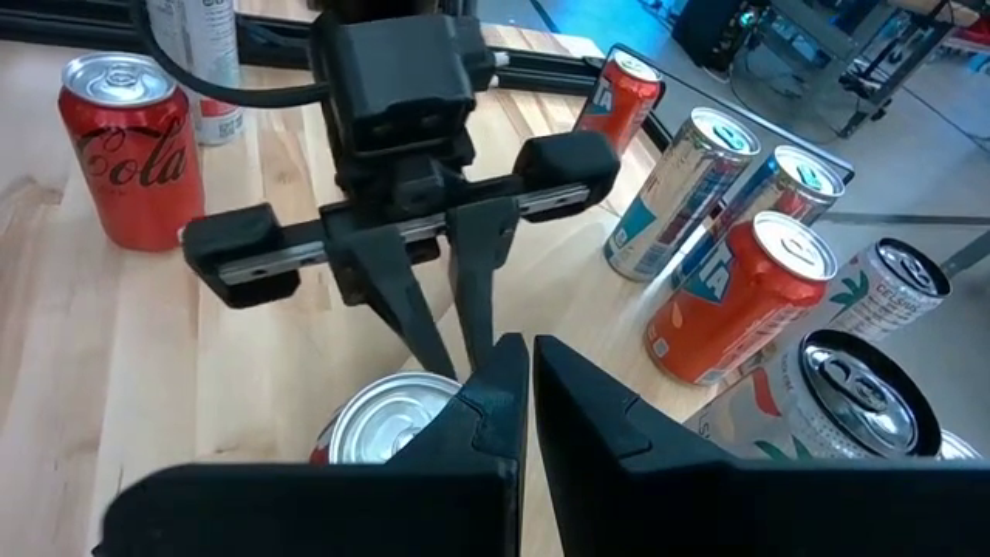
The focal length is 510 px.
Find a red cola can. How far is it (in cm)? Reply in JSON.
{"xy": [121, 99], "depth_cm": 27.9}
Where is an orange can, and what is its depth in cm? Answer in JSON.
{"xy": [758, 283], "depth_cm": 28.8}
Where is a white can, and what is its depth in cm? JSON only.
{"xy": [194, 25], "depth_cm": 36.5}
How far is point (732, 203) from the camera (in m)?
0.375
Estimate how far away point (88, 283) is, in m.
0.332
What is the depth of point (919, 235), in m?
2.680
